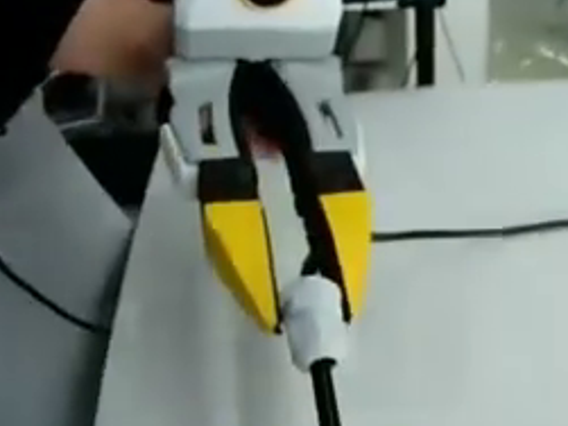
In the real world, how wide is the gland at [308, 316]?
0.022 meters
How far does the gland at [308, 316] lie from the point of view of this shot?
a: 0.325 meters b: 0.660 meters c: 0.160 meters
c
